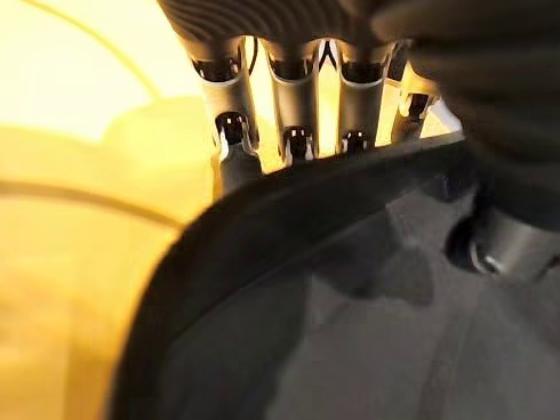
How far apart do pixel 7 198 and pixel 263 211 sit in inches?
3.86

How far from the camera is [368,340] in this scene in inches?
4.22

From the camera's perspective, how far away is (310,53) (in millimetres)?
106

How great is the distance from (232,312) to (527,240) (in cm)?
7.4

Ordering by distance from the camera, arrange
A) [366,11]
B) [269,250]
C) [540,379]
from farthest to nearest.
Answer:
[540,379] > [269,250] > [366,11]

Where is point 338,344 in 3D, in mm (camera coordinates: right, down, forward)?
(18, 40, 102)

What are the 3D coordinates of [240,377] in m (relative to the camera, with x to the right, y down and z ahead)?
(-0.009, 0.040, 0.085)

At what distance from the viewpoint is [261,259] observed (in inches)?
3.94

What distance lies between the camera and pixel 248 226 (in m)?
0.093

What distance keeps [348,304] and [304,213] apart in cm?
3.2

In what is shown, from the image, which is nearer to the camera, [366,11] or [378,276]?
[366,11]

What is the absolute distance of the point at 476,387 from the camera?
0.117m

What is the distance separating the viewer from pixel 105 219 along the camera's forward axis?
13.9cm

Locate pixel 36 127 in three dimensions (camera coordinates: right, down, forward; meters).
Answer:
(-0.093, -0.032, 0.146)

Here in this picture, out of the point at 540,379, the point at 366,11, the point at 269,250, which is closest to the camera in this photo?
the point at 366,11

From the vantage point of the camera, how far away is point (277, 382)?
0.090 m

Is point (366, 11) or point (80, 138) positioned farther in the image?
point (80, 138)

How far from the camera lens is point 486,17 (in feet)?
0.151

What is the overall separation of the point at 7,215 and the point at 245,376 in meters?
0.103

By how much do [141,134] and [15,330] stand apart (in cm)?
8.4

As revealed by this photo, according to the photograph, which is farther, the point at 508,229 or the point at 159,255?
the point at 159,255

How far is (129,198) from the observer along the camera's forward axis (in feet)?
0.477

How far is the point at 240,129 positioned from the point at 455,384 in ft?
0.391
